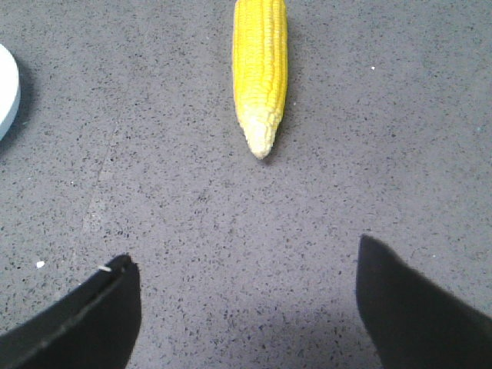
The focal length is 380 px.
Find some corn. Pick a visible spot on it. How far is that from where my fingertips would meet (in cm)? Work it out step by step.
Where the fingertips would meet: at (253, 279), depth: about 11.7 cm
Corn: at (260, 19), depth: about 33.0 cm
Ahead = object depth - fingertip depth = 33.0 - 11.7 = 21.3 cm
Right of the fingertips: about 1.1 cm
Down from the fingertips: about -16.7 cm
Total distance = sqrt(ahead^2 + right^2 + down^2) = sqrt(21.3^2 + 1.1^2 + (-16.7)^2) = 27.1 cm
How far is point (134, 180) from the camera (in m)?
0.301
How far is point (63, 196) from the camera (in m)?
0.293
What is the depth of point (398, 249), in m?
0.269
